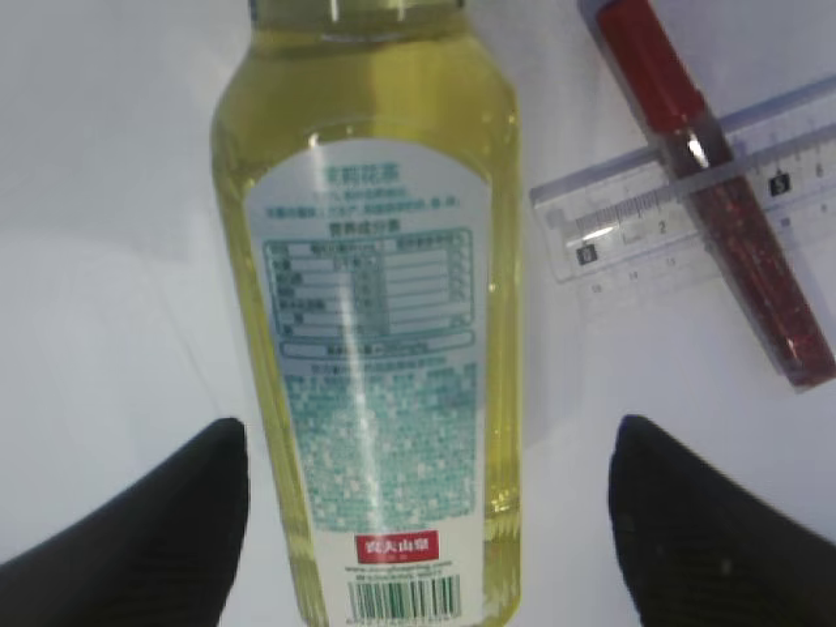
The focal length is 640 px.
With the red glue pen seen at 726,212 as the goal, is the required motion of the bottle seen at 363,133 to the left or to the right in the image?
right
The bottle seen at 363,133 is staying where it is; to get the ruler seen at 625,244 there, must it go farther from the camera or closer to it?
closer
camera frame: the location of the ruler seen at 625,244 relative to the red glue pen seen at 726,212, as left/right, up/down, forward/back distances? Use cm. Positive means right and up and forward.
-2.4, -0.8, +0.6
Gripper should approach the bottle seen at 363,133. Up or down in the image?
up
